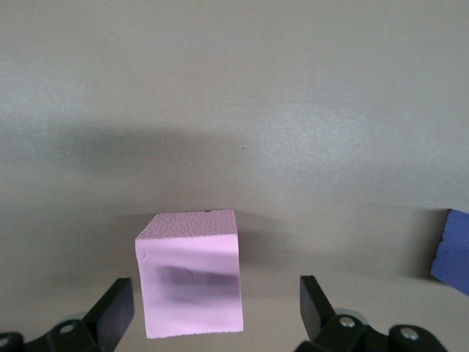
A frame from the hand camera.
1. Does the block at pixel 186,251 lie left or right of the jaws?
Left
